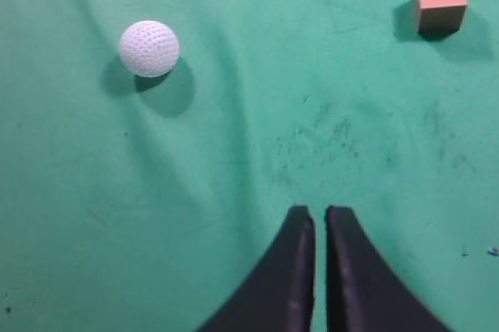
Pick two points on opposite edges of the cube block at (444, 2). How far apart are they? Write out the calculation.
Real span ≈ 3.4 cm
Endpoints: (417, 4), (467, 1)
Span in the image = √((467 - 417)² + (4 - 1)²) = 50 px
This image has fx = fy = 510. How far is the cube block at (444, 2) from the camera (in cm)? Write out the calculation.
Depth = focal length × real span / span in the image = 510 × 3.4 / 50 = 34.7 cm
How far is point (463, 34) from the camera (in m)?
0.372
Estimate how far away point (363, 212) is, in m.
0.325
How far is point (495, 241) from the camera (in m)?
0.310
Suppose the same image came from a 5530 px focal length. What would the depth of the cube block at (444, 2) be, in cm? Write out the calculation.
Depth = focal length × real span / span in the image = 5530 × 3.4 / 50 = 376.0 cm
